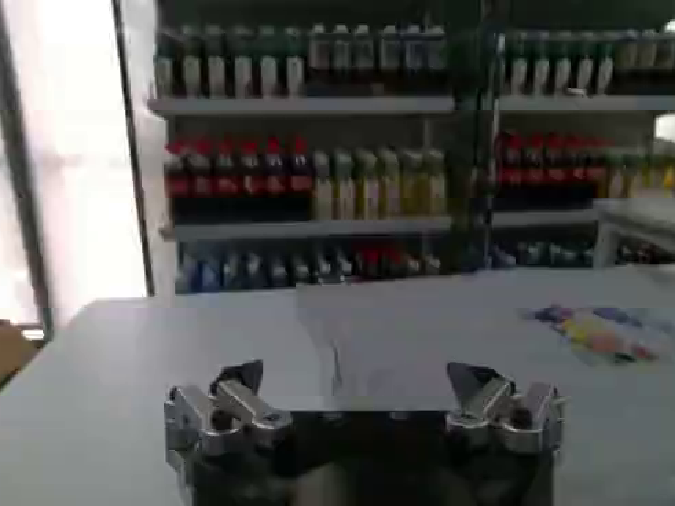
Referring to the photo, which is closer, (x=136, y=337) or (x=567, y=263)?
(x=136, y=337)

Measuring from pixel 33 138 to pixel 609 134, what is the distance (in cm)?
233.3

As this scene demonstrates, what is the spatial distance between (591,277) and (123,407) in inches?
25.18

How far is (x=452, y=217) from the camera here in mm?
1436

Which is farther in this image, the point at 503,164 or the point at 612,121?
the point at 612,121

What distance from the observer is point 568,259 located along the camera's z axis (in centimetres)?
153.2

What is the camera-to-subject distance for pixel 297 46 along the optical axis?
130.8 centimetres

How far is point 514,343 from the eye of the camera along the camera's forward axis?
476 mm

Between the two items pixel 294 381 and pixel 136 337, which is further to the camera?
pixel 136 337

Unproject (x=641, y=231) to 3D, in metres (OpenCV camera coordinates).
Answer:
(0.803, -0.056, 1.204)

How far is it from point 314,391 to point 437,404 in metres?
0.105

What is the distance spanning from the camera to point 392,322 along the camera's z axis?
1.729ft

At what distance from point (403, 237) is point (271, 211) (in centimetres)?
51.5

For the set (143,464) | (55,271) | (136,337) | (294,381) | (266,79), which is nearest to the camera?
(143,464)

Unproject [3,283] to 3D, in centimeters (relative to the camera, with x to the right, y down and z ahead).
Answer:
(-144.2, 13.4, 191.7)

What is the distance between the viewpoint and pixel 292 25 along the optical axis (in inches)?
60.30

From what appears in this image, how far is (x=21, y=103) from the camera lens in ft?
5.804

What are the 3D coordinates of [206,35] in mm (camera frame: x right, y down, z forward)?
(-367, -612, 1271)

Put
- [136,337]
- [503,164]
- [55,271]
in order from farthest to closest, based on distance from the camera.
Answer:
[55,271] > [503,164] > [136,337]

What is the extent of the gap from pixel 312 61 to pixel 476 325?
104.7 cm

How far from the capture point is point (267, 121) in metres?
1.595

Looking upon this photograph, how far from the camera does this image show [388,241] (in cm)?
161.0

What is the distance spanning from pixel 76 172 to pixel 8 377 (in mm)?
847
